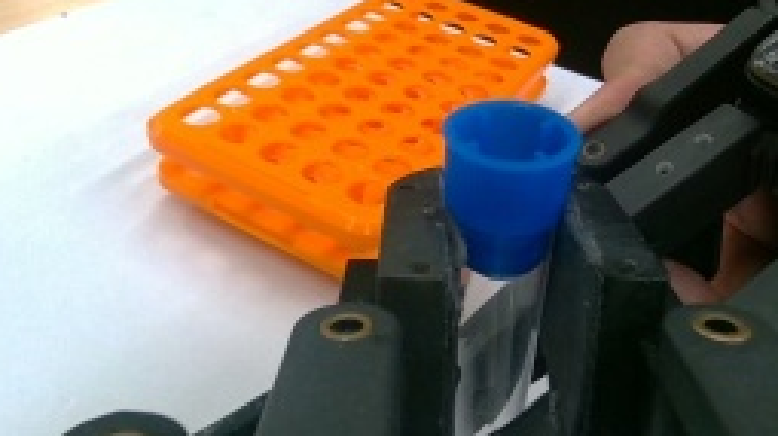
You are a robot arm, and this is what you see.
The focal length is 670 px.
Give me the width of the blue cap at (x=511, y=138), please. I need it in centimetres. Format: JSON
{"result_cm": 1.7}
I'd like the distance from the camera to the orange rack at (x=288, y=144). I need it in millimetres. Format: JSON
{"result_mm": 294}
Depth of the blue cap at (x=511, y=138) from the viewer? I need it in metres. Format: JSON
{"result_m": 0.099}
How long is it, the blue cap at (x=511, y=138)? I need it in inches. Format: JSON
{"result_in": 1.0}
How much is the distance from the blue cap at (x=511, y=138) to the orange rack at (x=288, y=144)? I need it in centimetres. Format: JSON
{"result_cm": 20.9}
